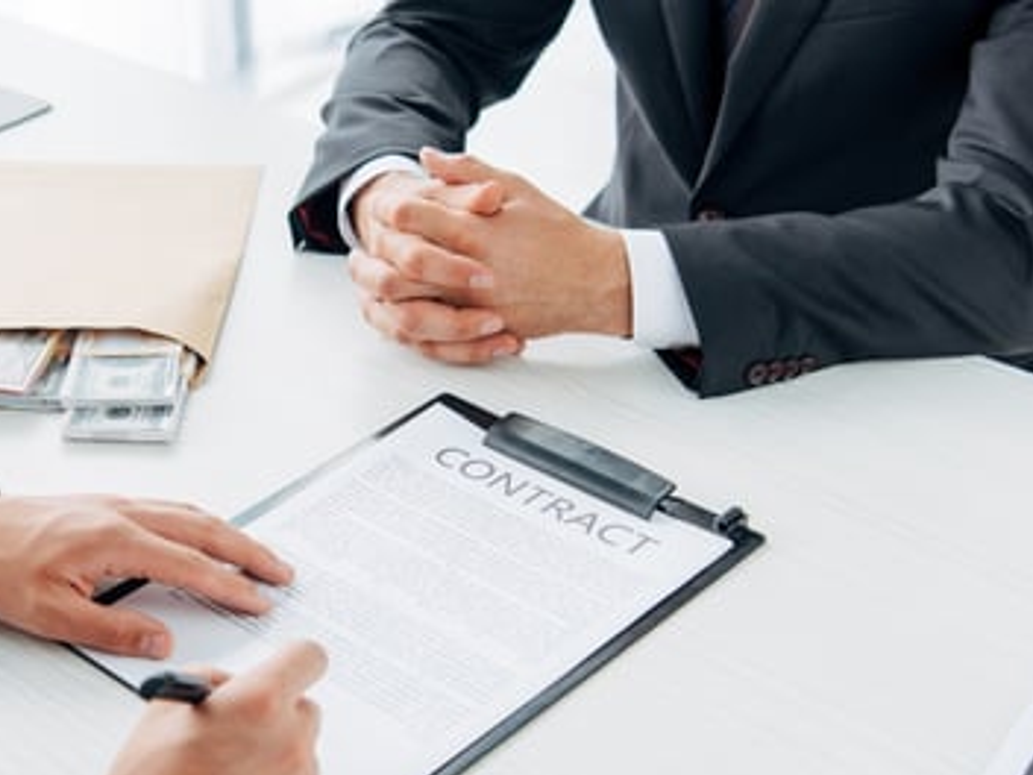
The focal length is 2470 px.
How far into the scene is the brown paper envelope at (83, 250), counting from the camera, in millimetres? 1496 millimetres
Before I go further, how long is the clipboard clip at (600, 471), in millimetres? 143 millimetres
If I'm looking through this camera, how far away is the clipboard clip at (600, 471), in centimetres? 131.7 centimetres
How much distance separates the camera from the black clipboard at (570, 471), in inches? 52.1 inches
